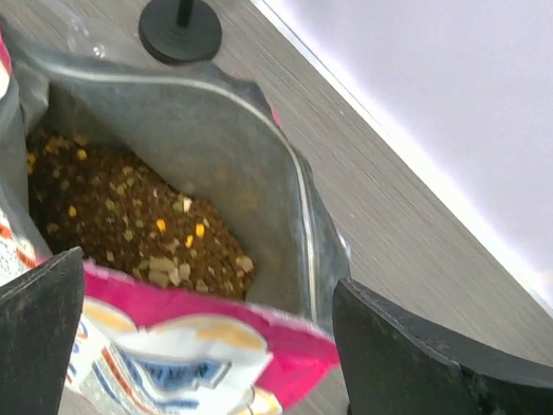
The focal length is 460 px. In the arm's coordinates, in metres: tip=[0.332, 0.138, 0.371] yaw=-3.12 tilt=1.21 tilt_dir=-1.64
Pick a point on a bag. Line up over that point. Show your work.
Bag: pixel (194, 364)
Going straight down, the gripper lands at: (177, 305)
Error right in the picture ≈ 0.018 m
Error up in the picture ≈ -0.021 m
Picture right, in the arm's axes = (cos(yaw), sin(yaw)) = (cos(-3.12), sin(-3.12)) = (-1.000, -0.022)
Picture up, in the arm's axes = (-sin(yaw), cos(yaw)) = (0.022, -1.000)
Move = error right × picture right + error up × picture up = 0.018 × (-1.000, -0.022) + (-0.021) × (0.022, -1.000) = (-0.018, 0.021) m
New position = tip + move = (0.332, 0.138) + (-0.018, 0.021) = (0.314, 0.159) m
Length of the move = √((-0.018)² + 0.021²) = 0.028 m
Lined up before the move (within 0.02 m)? 0.028 ≥ 0.02, so no
